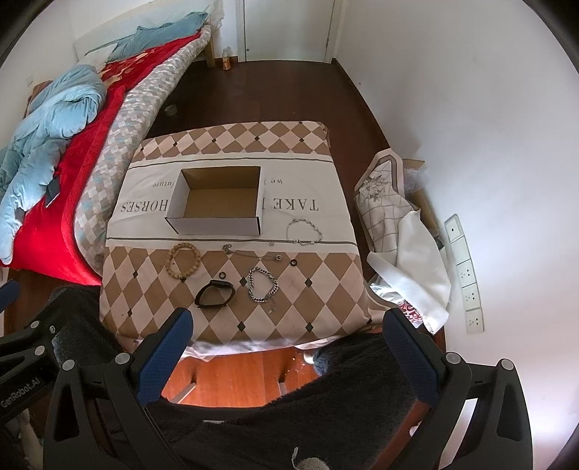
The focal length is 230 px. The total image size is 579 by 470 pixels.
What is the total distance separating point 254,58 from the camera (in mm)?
1740

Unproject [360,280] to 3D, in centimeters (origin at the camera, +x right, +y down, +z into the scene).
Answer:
(13.9, 8.9, 42.4)

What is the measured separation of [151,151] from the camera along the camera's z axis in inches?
21.43

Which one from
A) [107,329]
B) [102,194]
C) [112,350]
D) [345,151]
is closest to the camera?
[112,350]

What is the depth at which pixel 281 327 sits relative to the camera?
1.232 ft

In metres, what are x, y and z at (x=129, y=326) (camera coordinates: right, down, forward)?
(-0.321, 0.180, 0.343)

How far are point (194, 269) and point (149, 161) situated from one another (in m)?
0.366

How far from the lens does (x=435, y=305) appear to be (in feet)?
1.991

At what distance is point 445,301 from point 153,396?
839mm

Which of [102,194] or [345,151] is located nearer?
[102,194]

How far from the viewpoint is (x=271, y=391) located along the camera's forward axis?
0.674 metres

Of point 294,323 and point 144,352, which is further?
point 294,323

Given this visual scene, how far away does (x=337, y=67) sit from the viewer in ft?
5.681

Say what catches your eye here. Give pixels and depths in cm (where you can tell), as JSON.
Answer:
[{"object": "wooden bead bracelet", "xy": [183, 260]}, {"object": "open white cardboard box", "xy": [216, 205], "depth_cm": 47.1}]

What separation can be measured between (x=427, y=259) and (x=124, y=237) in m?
0.922

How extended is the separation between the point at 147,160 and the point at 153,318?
440mm

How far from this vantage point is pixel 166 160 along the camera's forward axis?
529 millimetres

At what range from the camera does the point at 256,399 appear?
0.653 metres
